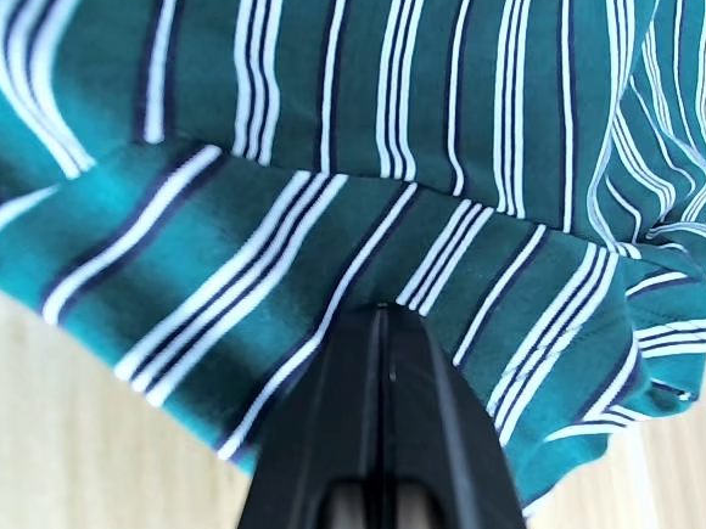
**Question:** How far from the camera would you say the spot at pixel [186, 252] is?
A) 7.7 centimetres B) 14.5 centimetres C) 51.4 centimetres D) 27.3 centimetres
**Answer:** A)

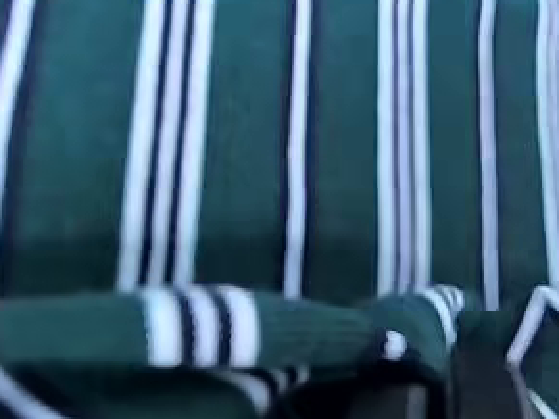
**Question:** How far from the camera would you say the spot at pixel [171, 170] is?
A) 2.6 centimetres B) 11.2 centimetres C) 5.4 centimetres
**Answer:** B)

